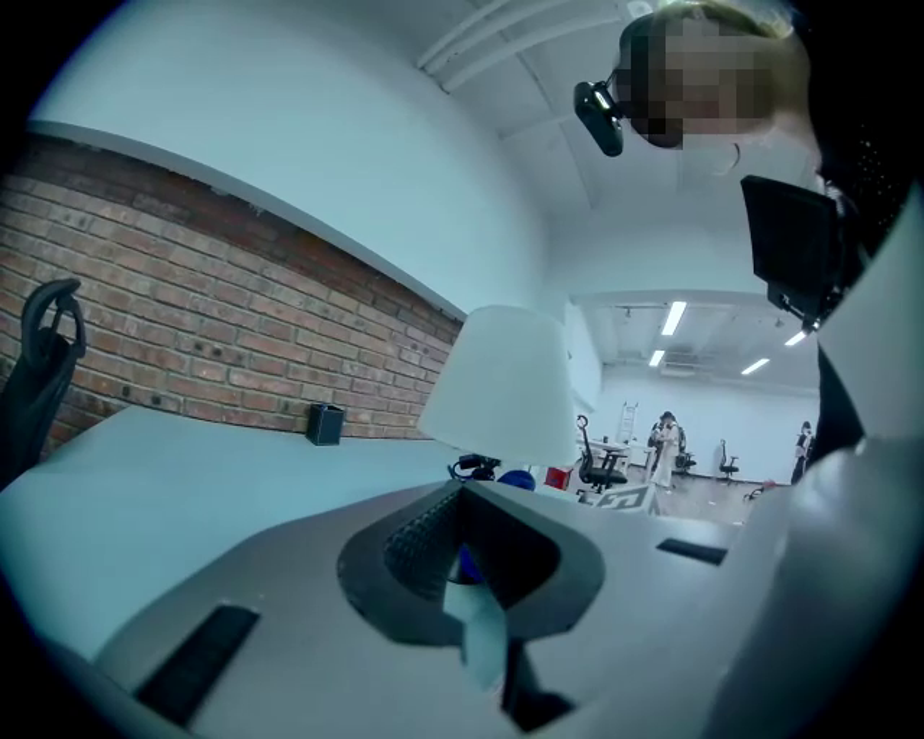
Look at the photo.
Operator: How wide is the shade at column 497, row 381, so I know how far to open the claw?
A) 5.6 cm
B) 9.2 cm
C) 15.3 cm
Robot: C
